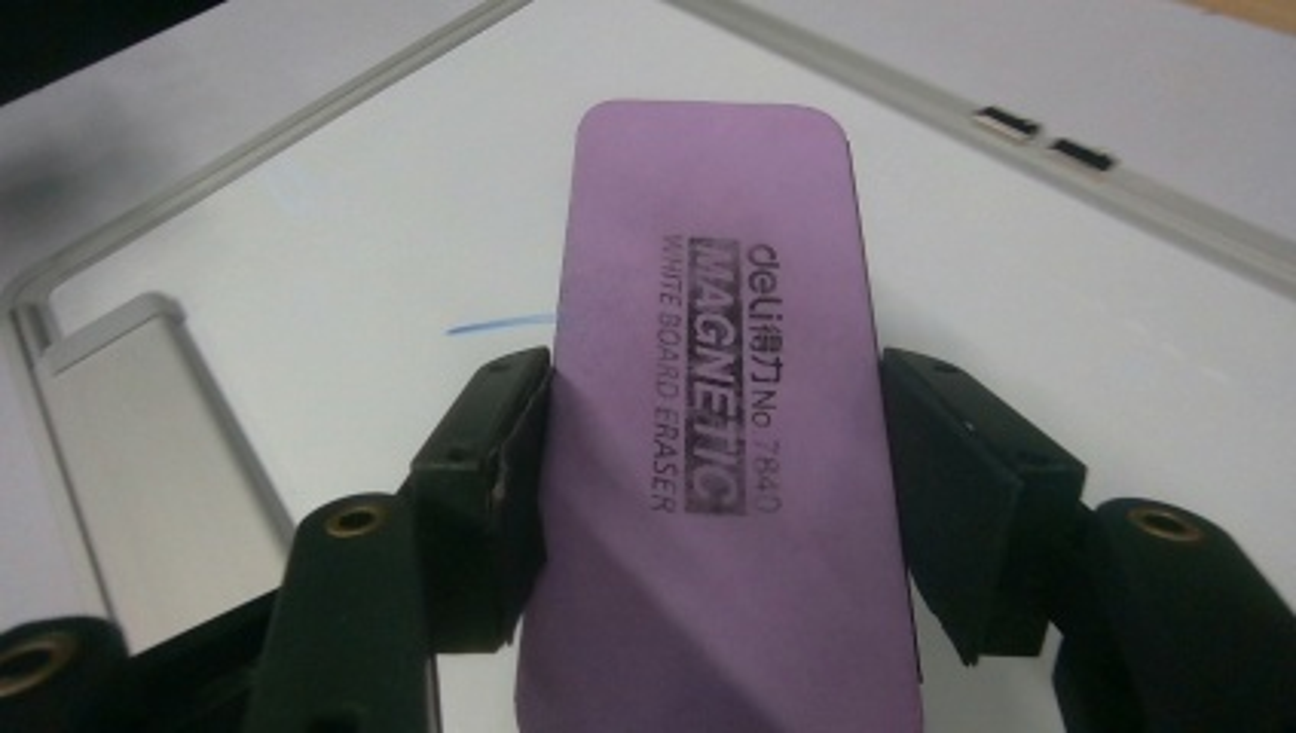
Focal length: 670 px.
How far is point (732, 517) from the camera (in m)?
0.085
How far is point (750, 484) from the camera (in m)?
0.087
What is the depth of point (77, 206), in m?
0.293
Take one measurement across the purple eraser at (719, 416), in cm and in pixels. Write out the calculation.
Real span ~ 4.5 cm
Opposite edges: (551, 416), (881, 416)
Span in pixels = 881 - 551 = 330 px
